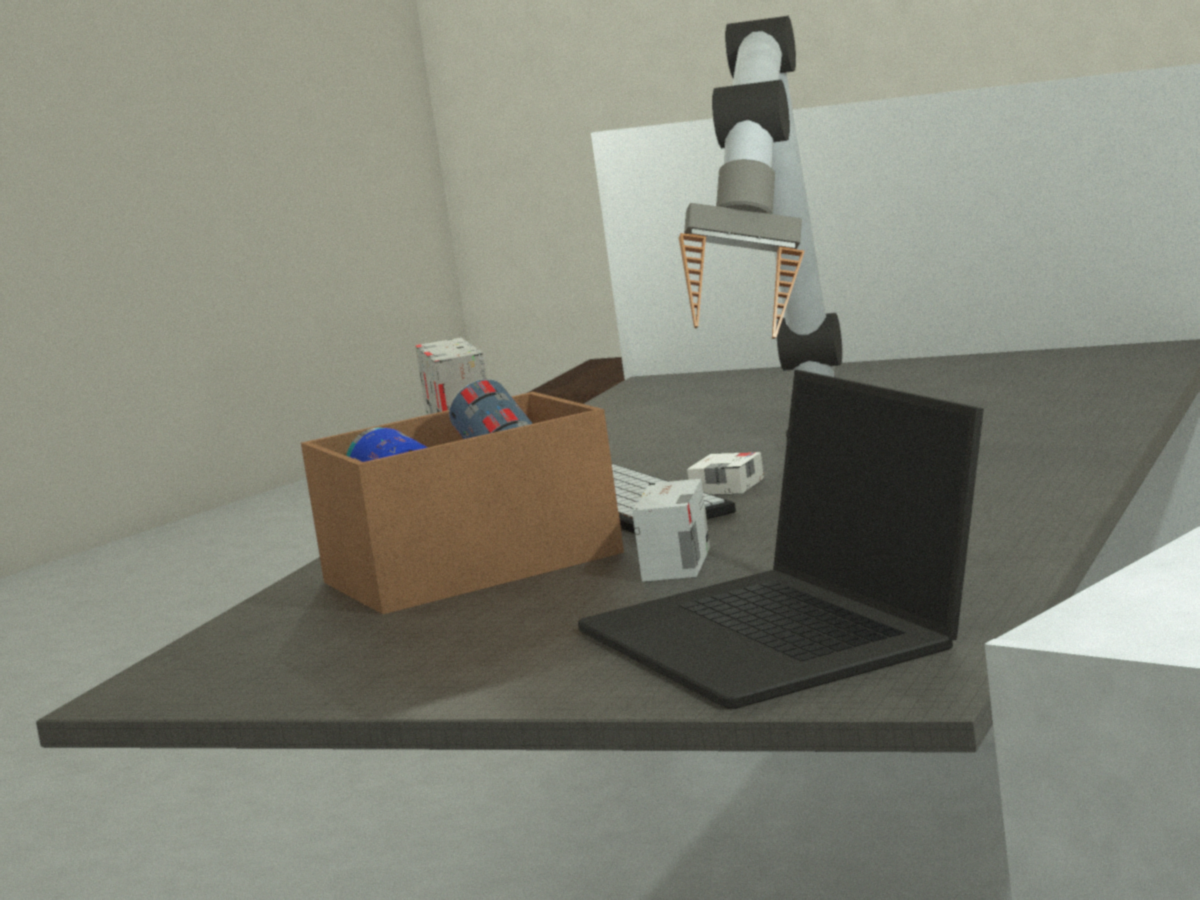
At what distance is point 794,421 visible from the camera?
2.36 meters

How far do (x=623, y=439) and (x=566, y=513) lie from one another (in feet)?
2.27

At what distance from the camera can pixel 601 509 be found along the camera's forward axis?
257.5 cm

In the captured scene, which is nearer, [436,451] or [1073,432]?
[436,451]

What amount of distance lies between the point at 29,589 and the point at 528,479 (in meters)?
3.45

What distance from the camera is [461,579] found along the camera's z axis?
251.0cm

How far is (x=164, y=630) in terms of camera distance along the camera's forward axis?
16.733ft

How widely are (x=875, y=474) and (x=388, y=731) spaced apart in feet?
1.76

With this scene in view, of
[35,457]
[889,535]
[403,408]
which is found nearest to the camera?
[889,535]

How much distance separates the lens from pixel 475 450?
249.8cm

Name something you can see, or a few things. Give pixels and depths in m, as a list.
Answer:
- laptop (832, 555): 2.273 m

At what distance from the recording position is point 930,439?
2116 millimetres

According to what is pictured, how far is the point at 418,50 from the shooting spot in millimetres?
6859

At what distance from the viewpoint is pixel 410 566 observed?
8.139 ft

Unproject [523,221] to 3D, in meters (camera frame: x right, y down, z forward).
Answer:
(-0.230, -0.688, 6.763)

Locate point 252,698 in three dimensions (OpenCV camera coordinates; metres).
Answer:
(-0.345, 0.247, 2.228)

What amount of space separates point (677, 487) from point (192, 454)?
3972 millimetres

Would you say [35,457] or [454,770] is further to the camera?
[35,457]
